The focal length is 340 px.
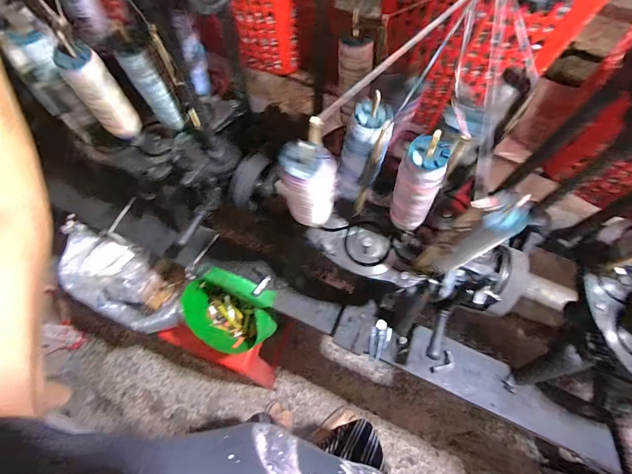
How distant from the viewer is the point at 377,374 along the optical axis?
4.122 feet

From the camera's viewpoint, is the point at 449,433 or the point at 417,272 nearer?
the point at 417,272

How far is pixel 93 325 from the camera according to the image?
127.1cm

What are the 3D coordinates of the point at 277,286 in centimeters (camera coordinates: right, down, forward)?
(-8.2, 10.6, 72.0)

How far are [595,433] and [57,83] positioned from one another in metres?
1.075

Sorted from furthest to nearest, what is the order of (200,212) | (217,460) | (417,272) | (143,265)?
(143,265), (200,212), (417,272), (217,460)

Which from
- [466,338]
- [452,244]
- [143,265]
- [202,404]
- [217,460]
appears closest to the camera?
[217,460]

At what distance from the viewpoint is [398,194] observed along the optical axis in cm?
46.5

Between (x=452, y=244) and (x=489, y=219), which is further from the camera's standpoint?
(x=452, y=244)

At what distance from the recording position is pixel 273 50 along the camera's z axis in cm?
80.2

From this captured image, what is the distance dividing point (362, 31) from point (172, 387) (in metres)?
1.231

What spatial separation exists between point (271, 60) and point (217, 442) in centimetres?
80.2

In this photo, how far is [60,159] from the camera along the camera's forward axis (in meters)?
0.734

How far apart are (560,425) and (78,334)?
4.607ft

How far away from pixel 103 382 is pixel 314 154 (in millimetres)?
1246

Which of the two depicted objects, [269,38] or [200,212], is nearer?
[200,212]

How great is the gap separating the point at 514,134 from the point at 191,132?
69.3 centimetres

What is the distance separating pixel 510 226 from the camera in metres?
0.360

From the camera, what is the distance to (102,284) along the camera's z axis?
799mm

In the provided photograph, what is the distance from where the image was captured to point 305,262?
72.3cm

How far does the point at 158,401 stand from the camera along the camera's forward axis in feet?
3.851

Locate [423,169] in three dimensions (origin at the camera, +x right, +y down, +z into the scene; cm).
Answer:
(12.3, -7.8, 38.9)

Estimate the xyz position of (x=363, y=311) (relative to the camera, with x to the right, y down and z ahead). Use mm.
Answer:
(95, 148, 672)
